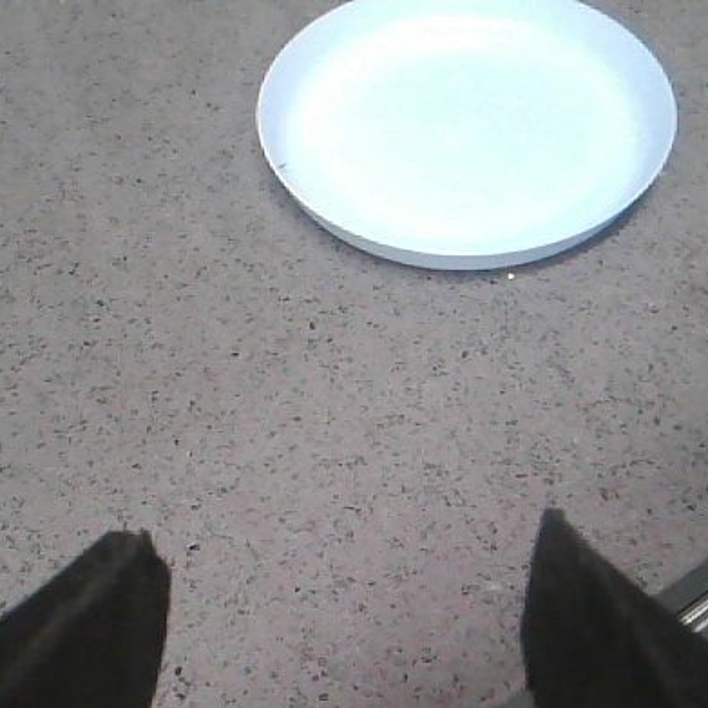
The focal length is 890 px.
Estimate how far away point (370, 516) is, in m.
0.308
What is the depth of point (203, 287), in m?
0.369
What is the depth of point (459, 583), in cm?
29.3
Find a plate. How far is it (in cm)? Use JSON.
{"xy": [449, 134], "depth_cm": 40.8}
